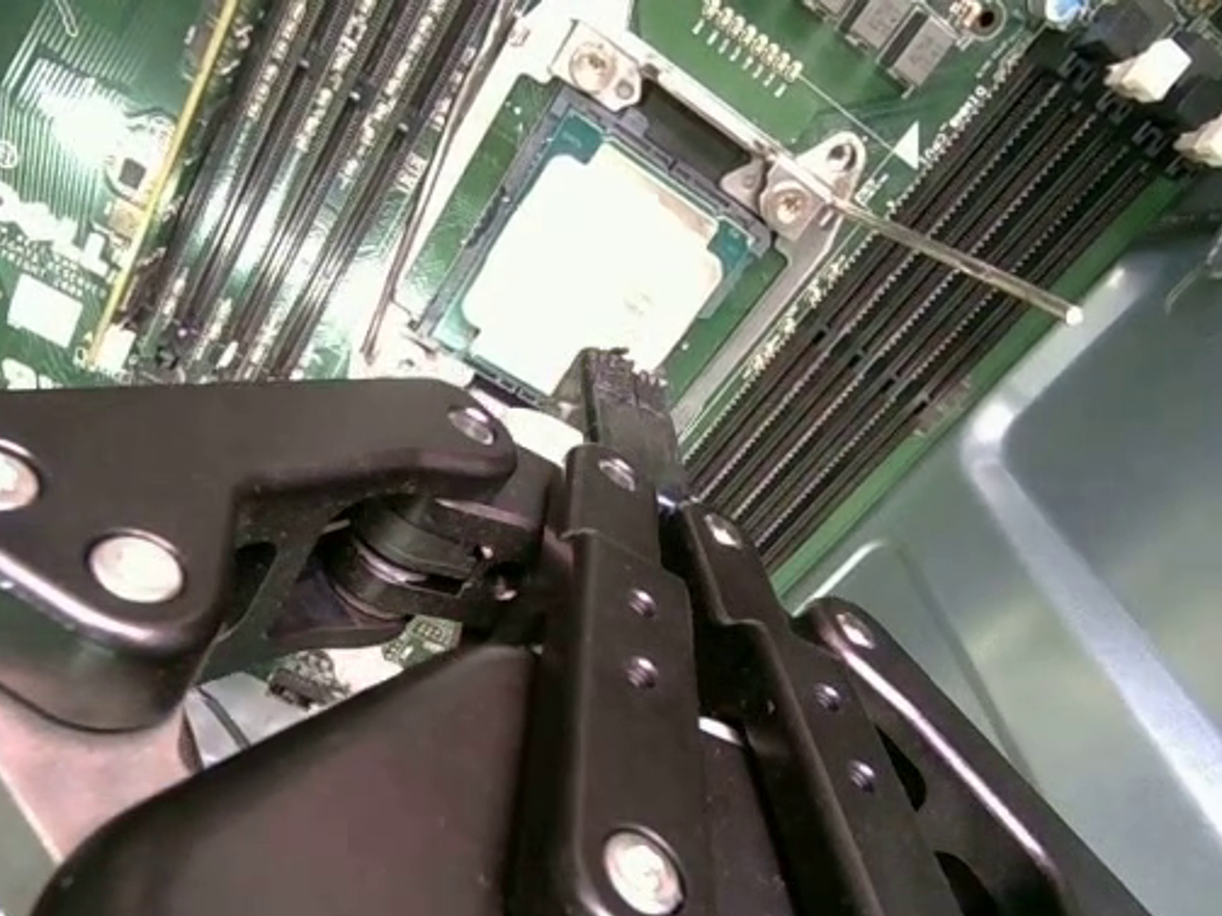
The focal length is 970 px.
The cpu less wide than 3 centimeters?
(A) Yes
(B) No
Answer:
B
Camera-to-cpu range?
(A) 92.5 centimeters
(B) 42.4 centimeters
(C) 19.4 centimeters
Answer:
C
